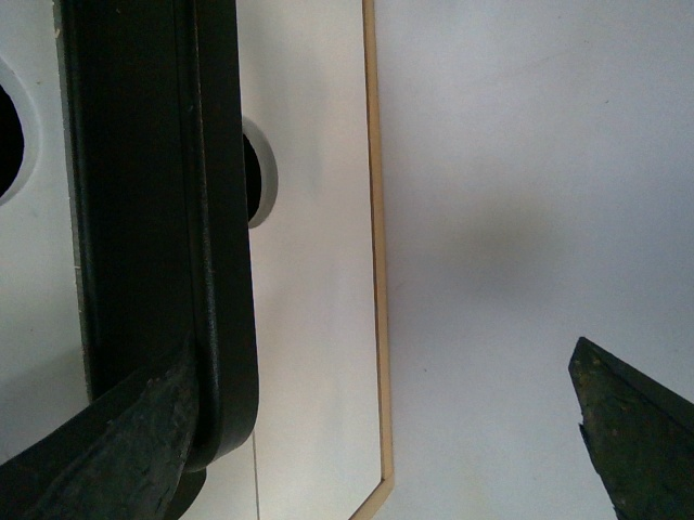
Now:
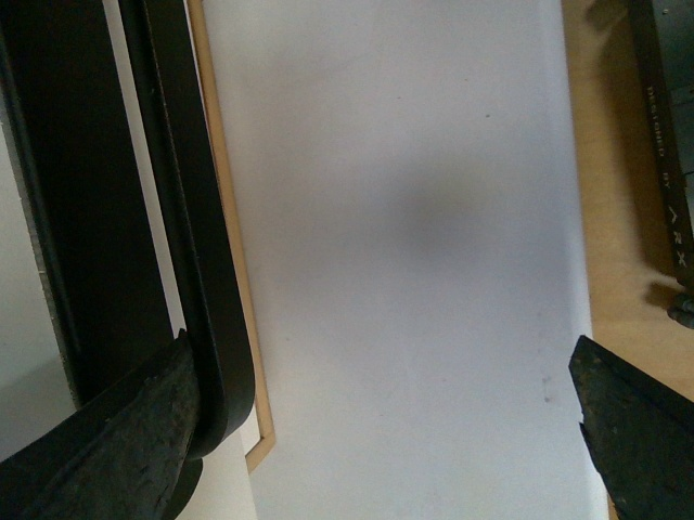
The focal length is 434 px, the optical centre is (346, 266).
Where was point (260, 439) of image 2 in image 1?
[381, 481]
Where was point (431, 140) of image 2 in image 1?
[646, 152]
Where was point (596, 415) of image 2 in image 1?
on the gripper
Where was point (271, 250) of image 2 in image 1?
[419, 267]
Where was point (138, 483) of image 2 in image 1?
on the gripper
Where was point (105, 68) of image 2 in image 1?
moved
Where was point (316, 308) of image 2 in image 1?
[465, 338]
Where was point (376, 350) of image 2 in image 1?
[538, 398]
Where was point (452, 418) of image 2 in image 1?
hidden
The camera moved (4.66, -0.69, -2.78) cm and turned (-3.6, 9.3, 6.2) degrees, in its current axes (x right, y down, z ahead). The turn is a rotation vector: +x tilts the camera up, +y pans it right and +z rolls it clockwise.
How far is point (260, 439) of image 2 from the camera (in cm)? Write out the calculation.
Match in image 1: (381, 481)
Lens distortion: small
Without the rotation = (381, 481) rotated by (3.6, -9.3, -6.2) degrees = (331, 446)
Parallax in x = 331 - 260 = 71 px
Pixels from centre = 331 - 346 = -15 px
Depth = (focal length * move right - pixels from centre * move ahead) / parallax = (434 * 4.66 - (-15) * (-2.78)) / 71 = (2022.44 - 41.7) / 71 = 1980.74 / 71 = 27.9 cm
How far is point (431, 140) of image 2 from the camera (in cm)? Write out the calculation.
Match in image 1: (646, 152)
Lens distortion: small
Without the rotation = (646, 152) rotated by (3.6, -9.3, -6.2) degrees = (542, 108)
Parallax in x = 542 - 431 = 111 px
Pixels from centre = 542 - 346 = 196 px
Depth = (focal length * move right - pixels from centre * move ahead) / parallax = (434 * 4.66 - 196 * (-2.78)) / 111 = (2022.44 - (-544.88)) / 111 = 2567.32 / 111 = 23.1 cm
